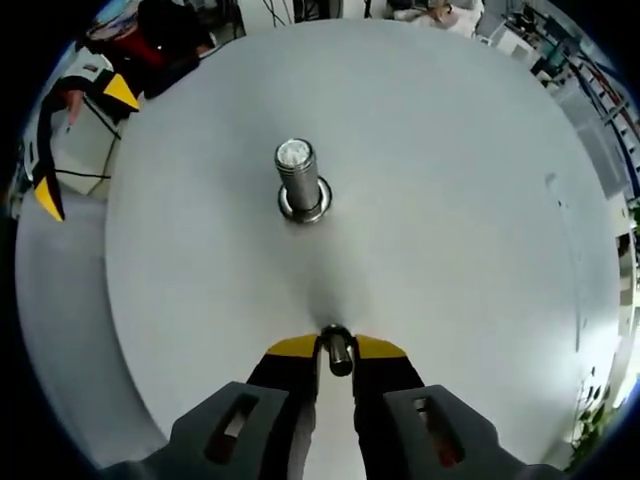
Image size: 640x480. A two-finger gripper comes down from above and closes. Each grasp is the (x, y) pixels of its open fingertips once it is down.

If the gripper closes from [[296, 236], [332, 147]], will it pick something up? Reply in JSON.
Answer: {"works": true}

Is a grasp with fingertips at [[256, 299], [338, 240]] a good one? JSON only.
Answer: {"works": false, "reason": "misses"}

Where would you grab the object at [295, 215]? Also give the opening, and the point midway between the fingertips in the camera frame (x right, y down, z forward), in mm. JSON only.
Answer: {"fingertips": [[267, 194], [337, 176]], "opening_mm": 41, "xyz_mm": [-14, -34, 116]}

